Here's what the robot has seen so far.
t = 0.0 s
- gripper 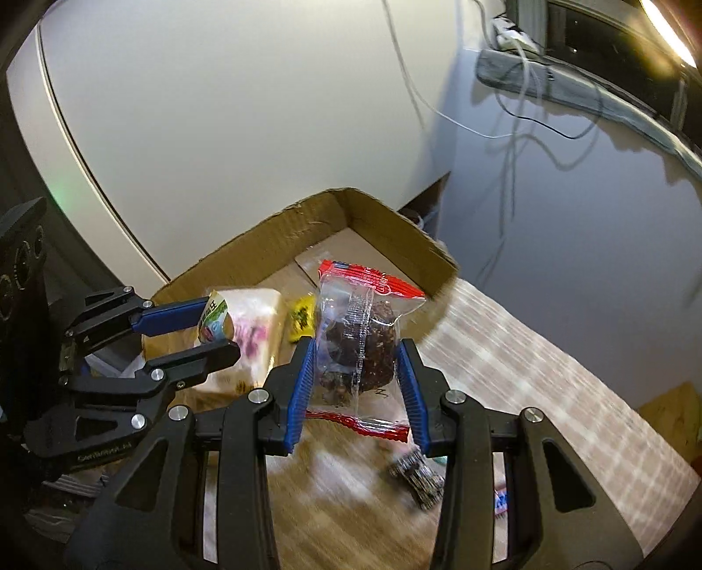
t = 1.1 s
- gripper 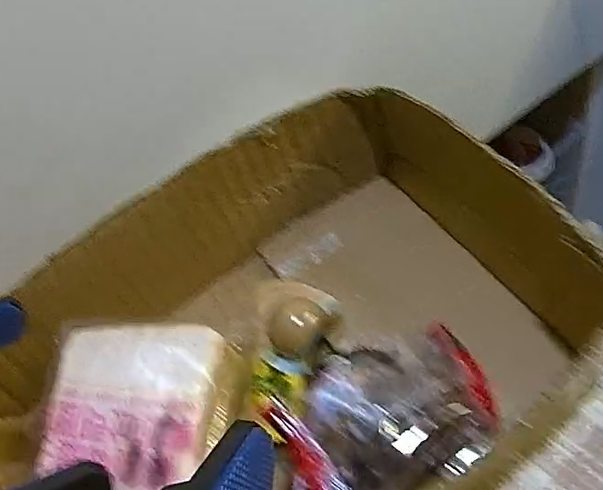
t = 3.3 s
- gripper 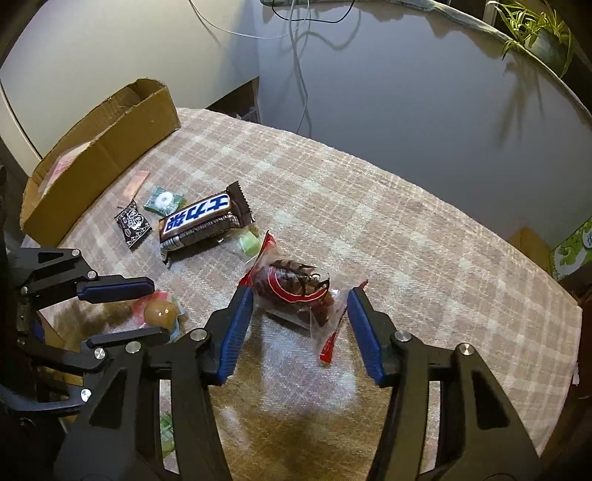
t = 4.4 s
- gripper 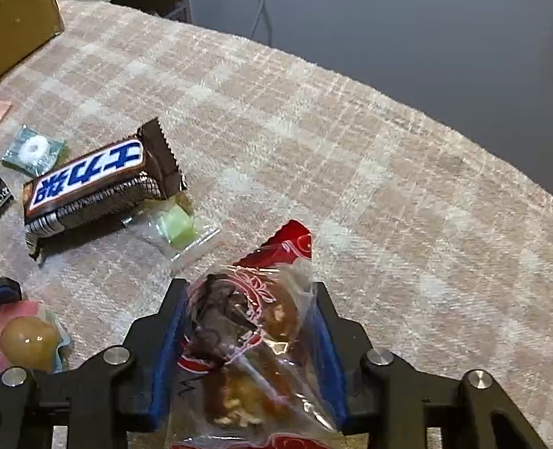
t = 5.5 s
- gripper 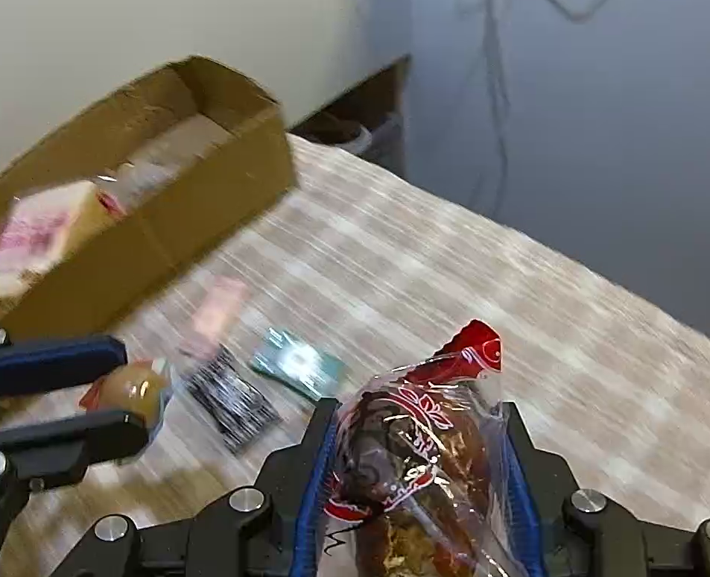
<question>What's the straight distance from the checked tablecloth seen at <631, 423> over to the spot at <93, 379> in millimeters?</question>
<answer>About 226 mm</answer>
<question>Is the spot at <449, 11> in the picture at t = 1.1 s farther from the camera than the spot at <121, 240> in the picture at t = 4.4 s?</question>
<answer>Yep</answer>
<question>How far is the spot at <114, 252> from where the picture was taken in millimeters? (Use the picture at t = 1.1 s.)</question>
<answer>About 252 mm</answer>
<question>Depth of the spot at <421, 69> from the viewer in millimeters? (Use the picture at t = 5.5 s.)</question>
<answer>About 697 mm</answer>
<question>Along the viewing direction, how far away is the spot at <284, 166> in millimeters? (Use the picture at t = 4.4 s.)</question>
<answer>About 158 mm</answer>
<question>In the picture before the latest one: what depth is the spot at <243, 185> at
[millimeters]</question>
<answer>About 153 mm</answer>
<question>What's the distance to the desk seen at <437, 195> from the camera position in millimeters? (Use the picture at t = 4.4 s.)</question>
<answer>About 156 mm</answer>
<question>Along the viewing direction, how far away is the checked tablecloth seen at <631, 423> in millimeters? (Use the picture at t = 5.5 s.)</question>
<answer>About 178 mm</answer>
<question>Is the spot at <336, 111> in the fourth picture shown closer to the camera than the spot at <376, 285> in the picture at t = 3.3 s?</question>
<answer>Nope</answer>
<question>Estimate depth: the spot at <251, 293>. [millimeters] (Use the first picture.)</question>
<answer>About 239 mm</answer>
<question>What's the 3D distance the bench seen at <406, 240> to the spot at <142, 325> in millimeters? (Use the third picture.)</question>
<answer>About 210 mm</answer>
